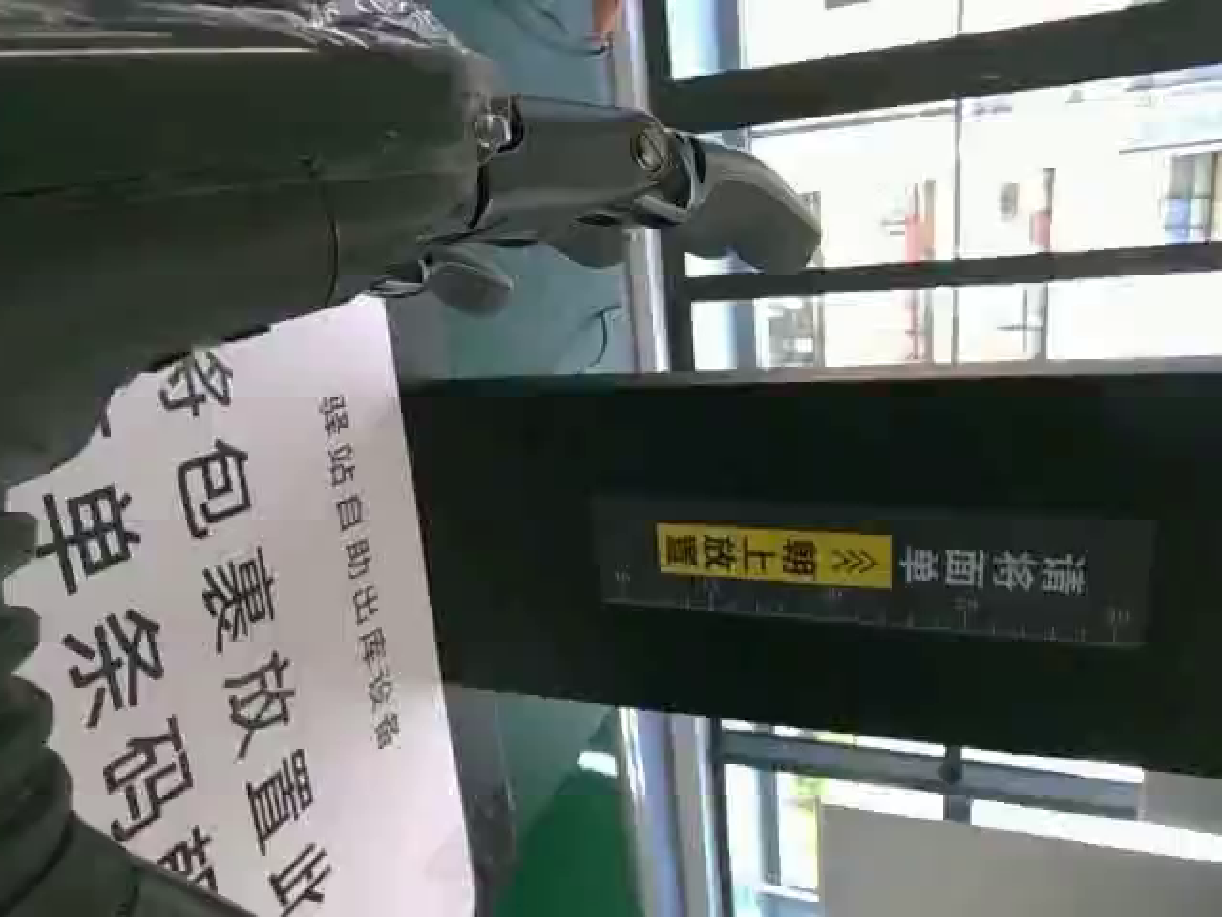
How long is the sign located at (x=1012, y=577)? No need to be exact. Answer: 7 in or so.
